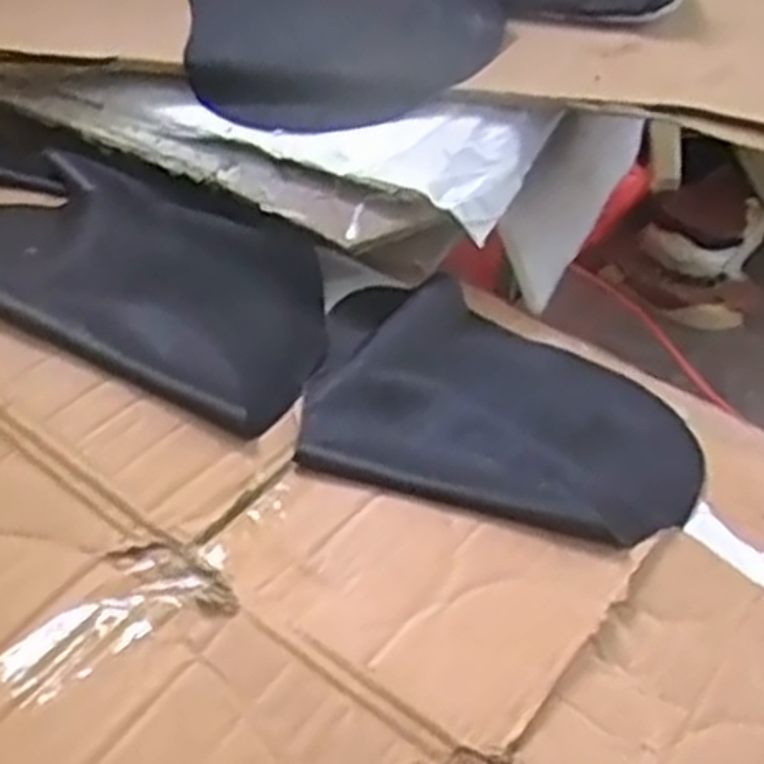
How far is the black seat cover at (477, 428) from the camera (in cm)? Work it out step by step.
Opposite edges: (310, 381), (705, 480)
Actual size ≈ 31.0 cm
Size in pixels = √((705 − 310)² + (480 − 381)²) = 407 px
Focal length ≈ 1090 px
Depth = focal length × actual size ÷ size in pixels = 1090 × 31.0 ÷ 407 = 83.0 cm
